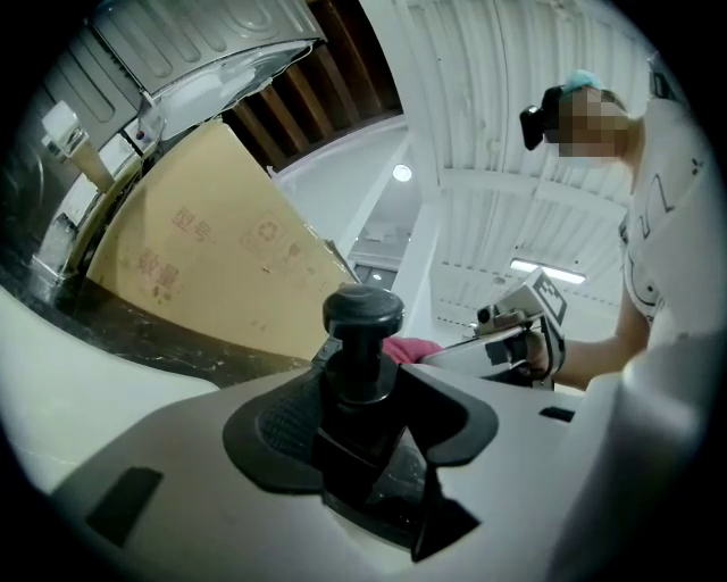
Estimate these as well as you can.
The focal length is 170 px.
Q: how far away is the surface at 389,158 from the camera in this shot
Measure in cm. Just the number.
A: 101.0
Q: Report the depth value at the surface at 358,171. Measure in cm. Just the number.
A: 105.8
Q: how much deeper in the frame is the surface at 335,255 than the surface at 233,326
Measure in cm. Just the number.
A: 13.8
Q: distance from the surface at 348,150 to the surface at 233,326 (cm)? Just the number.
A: 176.2
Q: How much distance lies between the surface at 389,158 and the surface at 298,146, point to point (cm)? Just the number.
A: 93.7
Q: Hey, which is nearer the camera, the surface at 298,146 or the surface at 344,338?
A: surface at 344,338
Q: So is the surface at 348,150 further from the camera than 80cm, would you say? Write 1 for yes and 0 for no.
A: 1
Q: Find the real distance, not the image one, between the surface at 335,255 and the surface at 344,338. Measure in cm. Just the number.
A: 32.9
